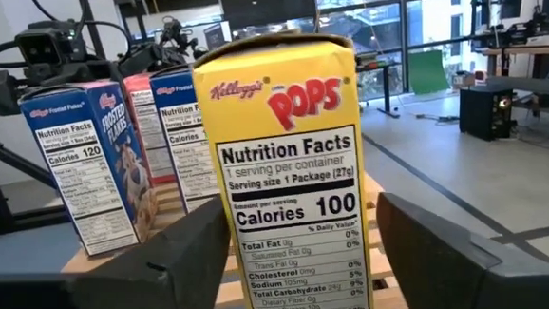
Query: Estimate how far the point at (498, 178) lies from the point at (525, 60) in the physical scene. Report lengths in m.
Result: 1.84 metres.
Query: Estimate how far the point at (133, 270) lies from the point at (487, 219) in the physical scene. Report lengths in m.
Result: 2.25 metres.
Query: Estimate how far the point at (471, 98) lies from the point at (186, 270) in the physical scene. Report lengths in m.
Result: 3.59 metres.
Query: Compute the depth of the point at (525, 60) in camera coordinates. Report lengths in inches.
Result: 127 inches.
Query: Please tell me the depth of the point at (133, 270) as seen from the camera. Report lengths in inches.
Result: 2 inches.
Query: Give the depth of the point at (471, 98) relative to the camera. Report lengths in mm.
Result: 2996 millimetres.
